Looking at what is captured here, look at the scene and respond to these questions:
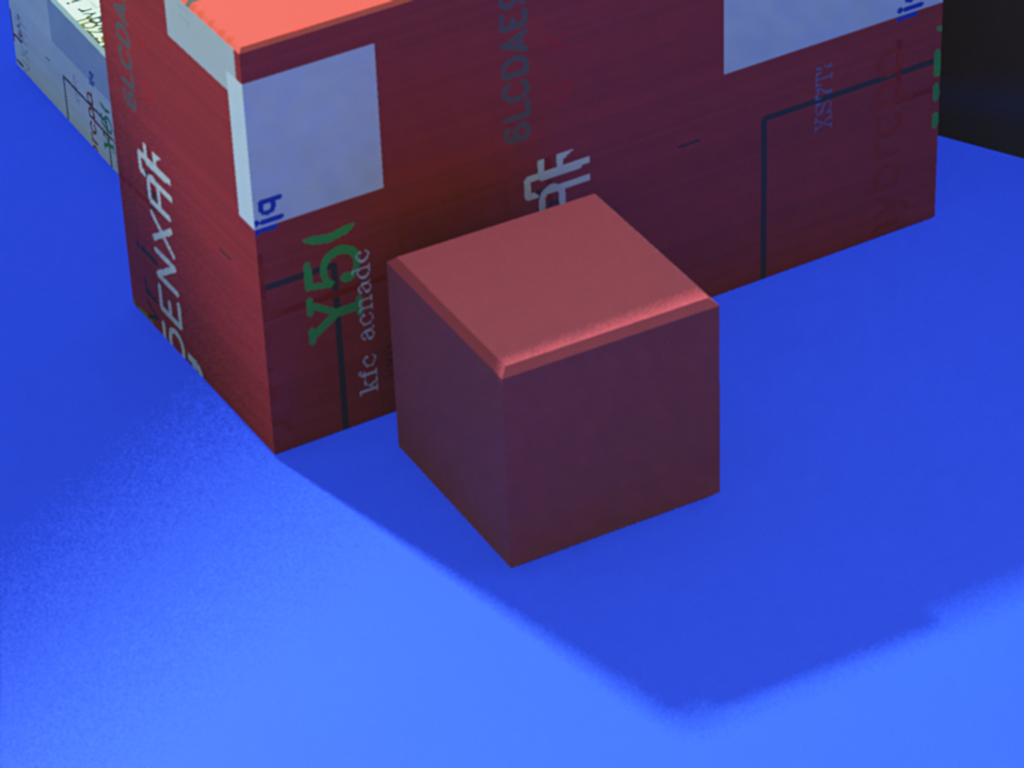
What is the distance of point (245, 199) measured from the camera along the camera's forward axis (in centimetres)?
67.7

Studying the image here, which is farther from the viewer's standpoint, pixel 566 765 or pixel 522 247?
pixel 522 247

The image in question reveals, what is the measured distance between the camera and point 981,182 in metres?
0.783

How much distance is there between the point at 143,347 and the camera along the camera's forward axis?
0.742m

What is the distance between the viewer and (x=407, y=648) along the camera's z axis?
0.658 metres

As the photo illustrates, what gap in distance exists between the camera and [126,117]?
0.721 m

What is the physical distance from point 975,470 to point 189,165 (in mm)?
163

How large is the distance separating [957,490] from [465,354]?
0.334 ft

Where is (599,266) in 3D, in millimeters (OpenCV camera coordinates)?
(16, -22, 677)

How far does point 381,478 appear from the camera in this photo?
0.701 metres

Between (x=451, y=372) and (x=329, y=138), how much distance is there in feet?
0.164

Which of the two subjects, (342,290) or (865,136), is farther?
(865,136)

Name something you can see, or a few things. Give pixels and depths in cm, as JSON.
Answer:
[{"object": "block", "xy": [556, 378], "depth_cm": 65.6}]

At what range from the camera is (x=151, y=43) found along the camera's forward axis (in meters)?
0.695

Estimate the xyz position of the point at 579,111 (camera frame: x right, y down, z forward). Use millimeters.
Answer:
(13, -53, 705)

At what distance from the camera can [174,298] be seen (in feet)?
2.396

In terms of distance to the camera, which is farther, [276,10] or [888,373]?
[888,373]

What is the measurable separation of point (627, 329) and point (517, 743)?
3.15 inches
